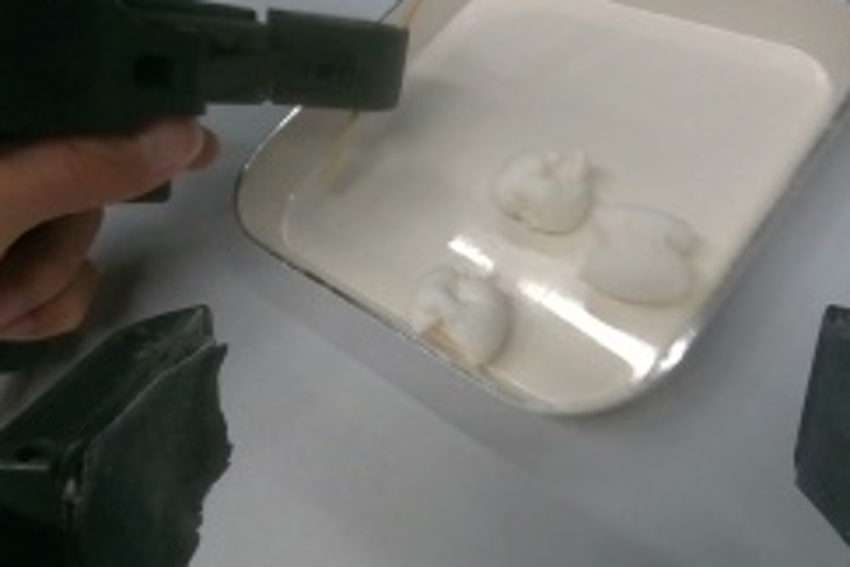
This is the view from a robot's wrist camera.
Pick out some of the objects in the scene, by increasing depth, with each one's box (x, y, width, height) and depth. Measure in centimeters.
1. white lump: [581, 206, 115, 98]; 18.8 cm
2. white lump: [409, 266, 102, 102]; 19.4 cm
3. white lump: [490, 150, 105, 84]; 20.5 cm

